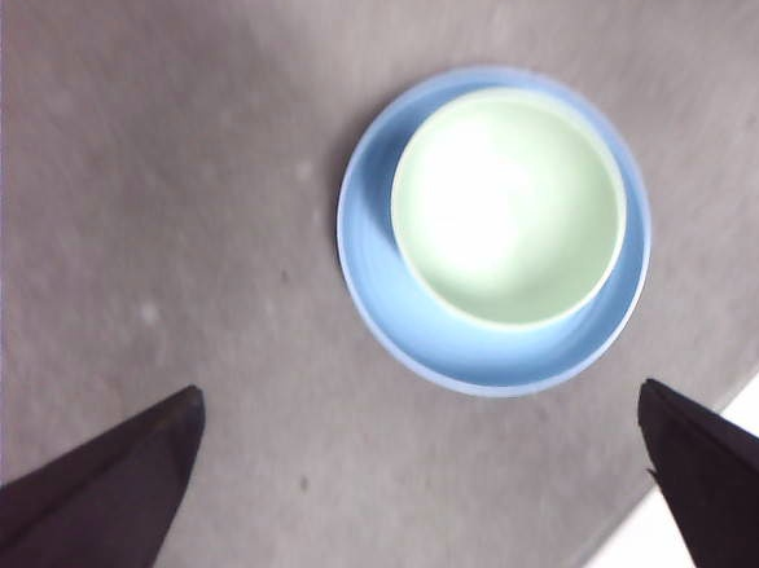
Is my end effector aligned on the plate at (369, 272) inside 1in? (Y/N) N
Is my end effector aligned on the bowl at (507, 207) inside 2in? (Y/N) N
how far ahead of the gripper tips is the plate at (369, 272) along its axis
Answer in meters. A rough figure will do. 0.24m along the approach axis.
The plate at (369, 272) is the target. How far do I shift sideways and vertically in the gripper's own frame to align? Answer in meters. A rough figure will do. It's 0.04m to the left and 0.07m down.
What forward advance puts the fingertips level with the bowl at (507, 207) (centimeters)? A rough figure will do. 27cm or so.
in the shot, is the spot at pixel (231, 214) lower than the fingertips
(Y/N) N.
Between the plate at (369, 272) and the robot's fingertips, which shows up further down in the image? In the image, the robot's fingertips appear further down.
